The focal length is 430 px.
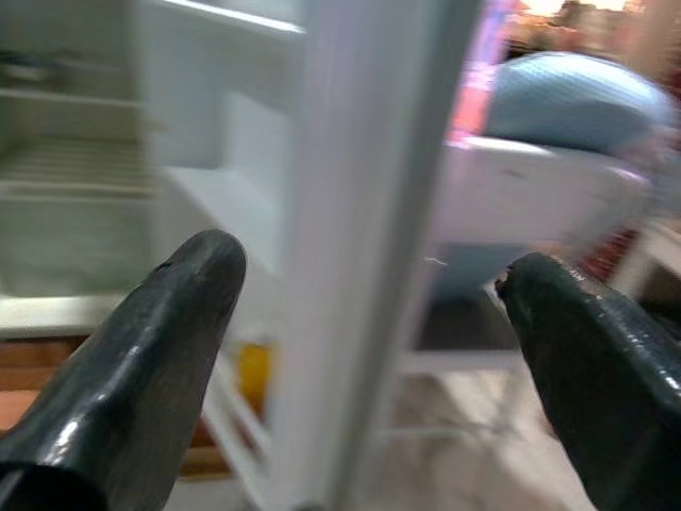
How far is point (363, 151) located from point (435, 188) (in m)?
0.054

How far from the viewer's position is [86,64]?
0.790m

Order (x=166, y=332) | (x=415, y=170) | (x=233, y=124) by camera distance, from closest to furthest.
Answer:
(x=166, y=332), (x=415, y=170), (x=233, y=124)

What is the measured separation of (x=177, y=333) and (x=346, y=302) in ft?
0.889

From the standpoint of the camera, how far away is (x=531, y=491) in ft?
2.911

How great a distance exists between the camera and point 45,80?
0.787 m

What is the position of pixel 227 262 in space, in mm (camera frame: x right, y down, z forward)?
(-23, 3, 91)

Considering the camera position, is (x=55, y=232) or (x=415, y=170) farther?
(x=55, y=232)

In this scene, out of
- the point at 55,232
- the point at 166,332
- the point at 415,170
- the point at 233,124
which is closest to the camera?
the point at 166,332

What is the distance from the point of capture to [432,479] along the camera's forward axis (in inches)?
34.73

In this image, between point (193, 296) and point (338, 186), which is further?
point (338, 186)

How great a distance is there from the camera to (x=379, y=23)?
0.242 m

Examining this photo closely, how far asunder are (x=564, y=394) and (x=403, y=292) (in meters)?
0.249

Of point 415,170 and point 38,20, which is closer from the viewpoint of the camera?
point 415,170

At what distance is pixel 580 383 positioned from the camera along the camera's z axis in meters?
0.073

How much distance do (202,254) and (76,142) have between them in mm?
1016

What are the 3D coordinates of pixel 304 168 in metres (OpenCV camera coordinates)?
(-0.021, -0.050, 0.265)

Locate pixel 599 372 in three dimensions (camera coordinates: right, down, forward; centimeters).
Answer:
(4.2, 1.9, 6.8)

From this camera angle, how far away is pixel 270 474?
440mm

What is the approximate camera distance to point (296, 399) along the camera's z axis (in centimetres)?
38.0

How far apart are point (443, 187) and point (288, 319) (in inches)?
5.77

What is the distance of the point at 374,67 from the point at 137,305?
0.222 metres

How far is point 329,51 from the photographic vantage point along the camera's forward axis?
9.30 inches
